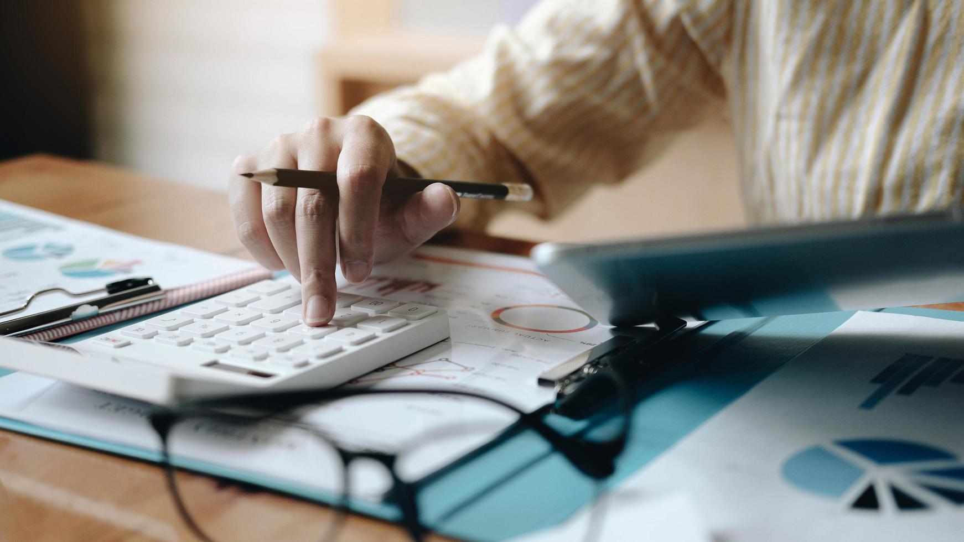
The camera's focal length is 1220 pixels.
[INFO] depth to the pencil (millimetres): 607
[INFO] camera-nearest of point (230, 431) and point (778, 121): point (230, 431)
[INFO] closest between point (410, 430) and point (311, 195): point (410, 430)
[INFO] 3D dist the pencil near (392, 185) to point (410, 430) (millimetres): 192
